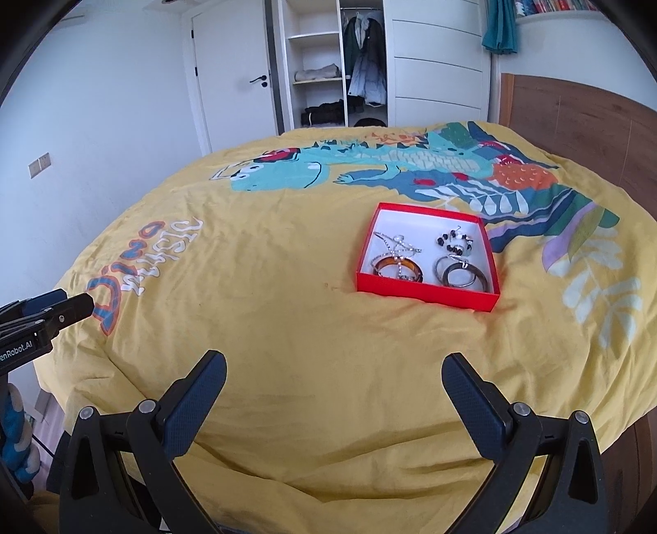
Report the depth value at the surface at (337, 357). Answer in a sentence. Looking through the camera, the surface at (337, 357) is about 10.6 in away.
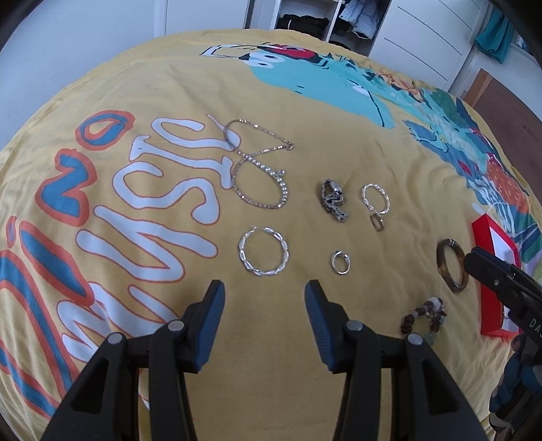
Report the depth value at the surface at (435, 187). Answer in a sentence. Looking through the camera, the surface at (435, 187) is about 10.5 in away.
